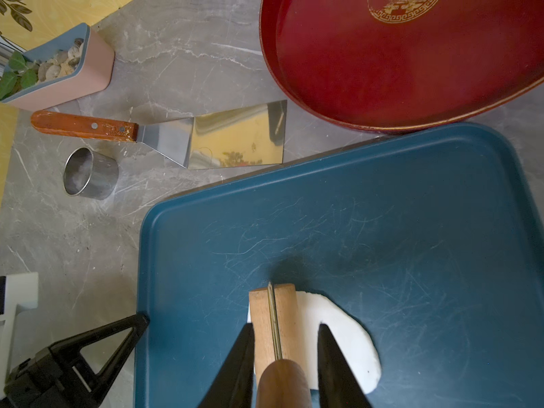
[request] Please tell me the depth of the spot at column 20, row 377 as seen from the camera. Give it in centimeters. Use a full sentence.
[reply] Looking through the camera, the spot at column 20, row 377 is about 19 cm away.
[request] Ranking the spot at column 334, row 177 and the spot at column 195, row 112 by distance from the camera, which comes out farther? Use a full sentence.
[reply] Of the spot at column 334, row 177 and the spot at column 195, row 112, the one farther from the camera is the spot at column 195, row 112.
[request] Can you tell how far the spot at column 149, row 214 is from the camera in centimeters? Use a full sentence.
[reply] Relative to the camera, the spot at column 149, row 214 sits at a depth of 30 cm.
